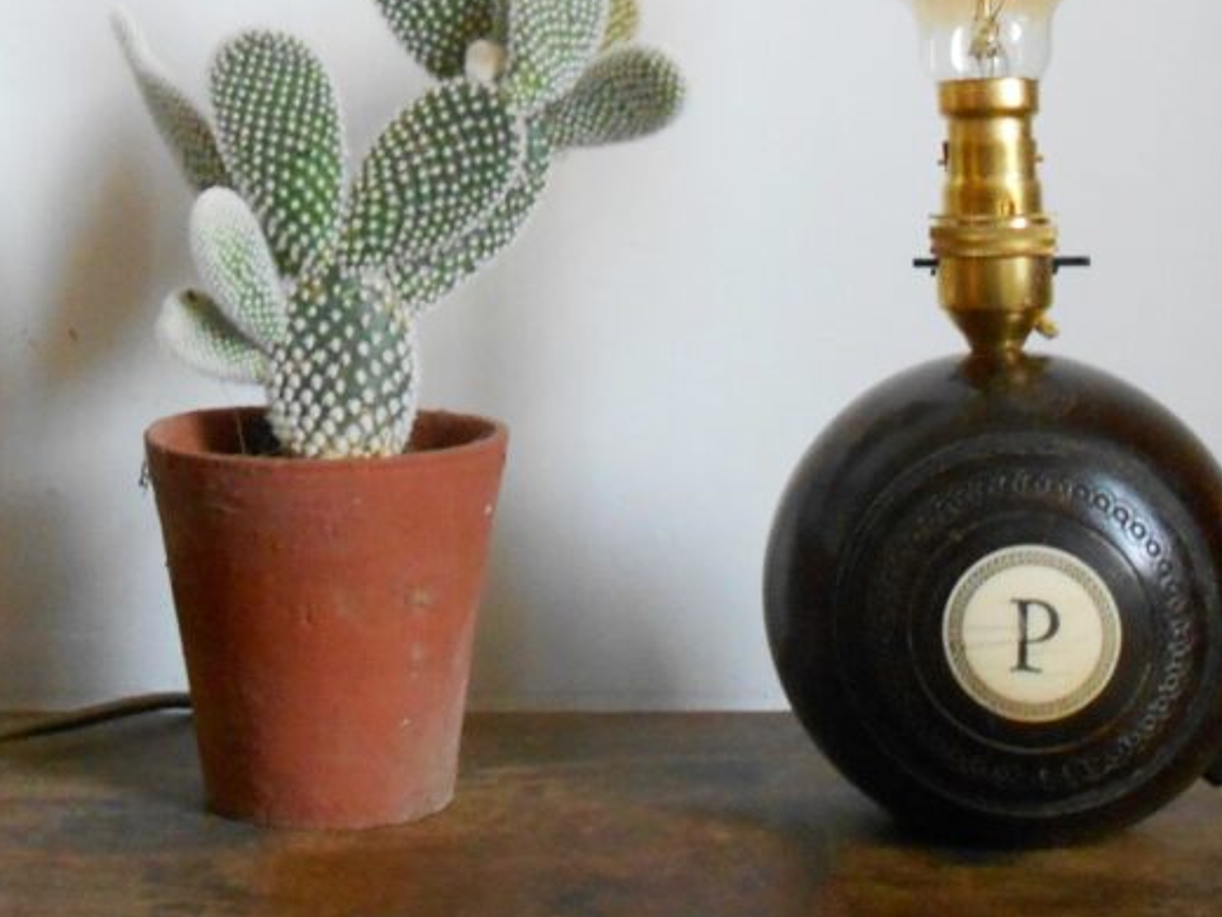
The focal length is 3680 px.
the terracotta plant pot measured width: 8 centimeters
longest extent of the terracotta plant pot: 11 centimeters
